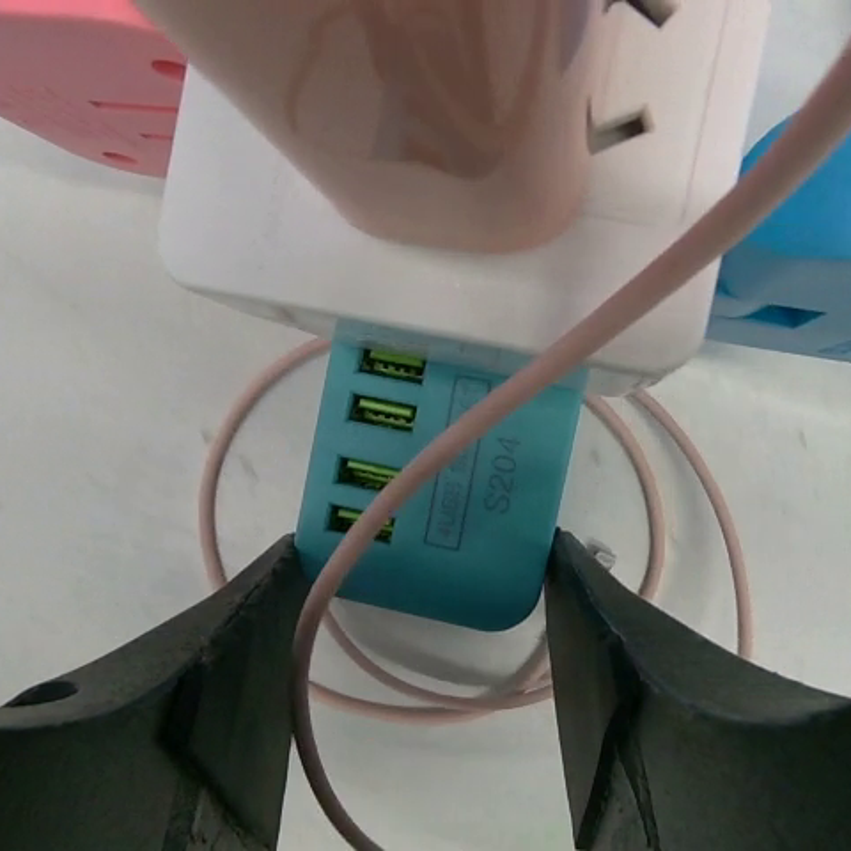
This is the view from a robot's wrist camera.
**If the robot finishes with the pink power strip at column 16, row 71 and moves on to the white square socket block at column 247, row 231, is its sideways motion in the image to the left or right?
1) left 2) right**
2

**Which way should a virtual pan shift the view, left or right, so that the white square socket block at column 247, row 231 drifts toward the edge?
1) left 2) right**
2

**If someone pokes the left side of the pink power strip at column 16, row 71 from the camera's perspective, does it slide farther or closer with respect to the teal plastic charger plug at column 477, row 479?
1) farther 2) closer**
2

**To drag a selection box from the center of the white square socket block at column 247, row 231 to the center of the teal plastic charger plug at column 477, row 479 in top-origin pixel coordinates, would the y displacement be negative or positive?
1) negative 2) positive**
2

